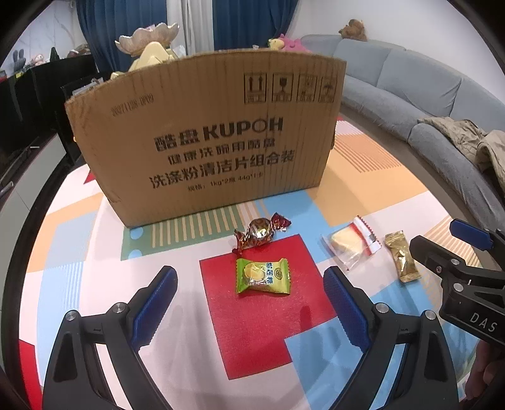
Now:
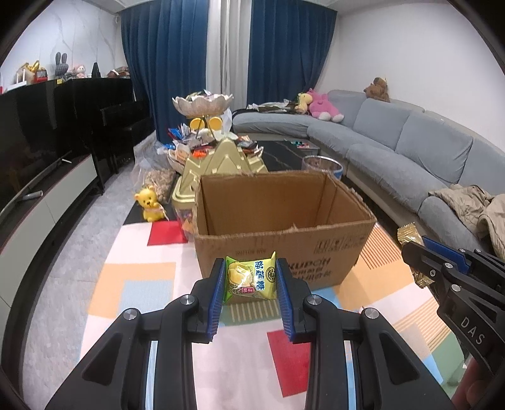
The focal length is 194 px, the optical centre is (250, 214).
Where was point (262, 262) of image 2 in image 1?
moved
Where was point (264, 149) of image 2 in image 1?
hidden
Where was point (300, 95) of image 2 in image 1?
[270, 40]
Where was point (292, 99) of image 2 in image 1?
[262, 45]
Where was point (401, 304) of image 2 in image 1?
[413, 218]
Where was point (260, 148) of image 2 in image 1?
hidden
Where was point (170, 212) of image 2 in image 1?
hidden
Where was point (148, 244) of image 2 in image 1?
[85, 182]
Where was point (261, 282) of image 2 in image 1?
moved
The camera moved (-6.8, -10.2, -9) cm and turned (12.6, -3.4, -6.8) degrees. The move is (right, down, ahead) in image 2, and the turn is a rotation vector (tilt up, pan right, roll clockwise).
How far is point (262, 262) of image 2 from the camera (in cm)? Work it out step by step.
Match in image 1: it moved, so can't triangulate
Depth ~ 11.4 cm
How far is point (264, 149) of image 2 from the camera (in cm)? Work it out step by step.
Match in image 1: hidden, so can't triangulate
Depth ~ 94.1 cm
